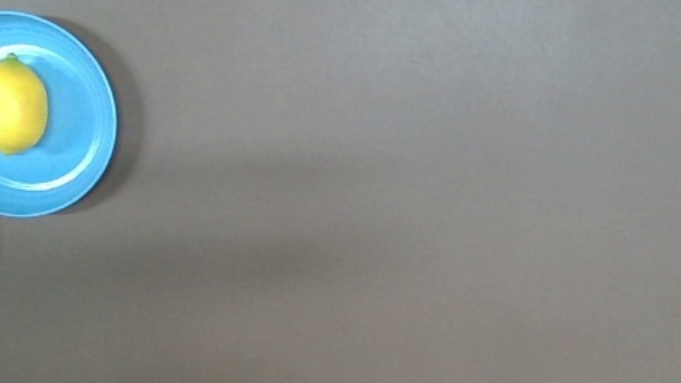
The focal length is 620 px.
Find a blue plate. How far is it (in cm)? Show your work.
Position in the image: (79, 117)
Opposite edges: (12, 12), (12, 215)
Apparent size = 215 - 12 = 203 px
Physical size ≈ 19.9 cm
Distance = focal length * physical size / apparent size = 620 * 19.9 / 203 = 60.8 cm
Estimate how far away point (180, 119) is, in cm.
62.2
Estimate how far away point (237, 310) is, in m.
0.655
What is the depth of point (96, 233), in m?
0.641
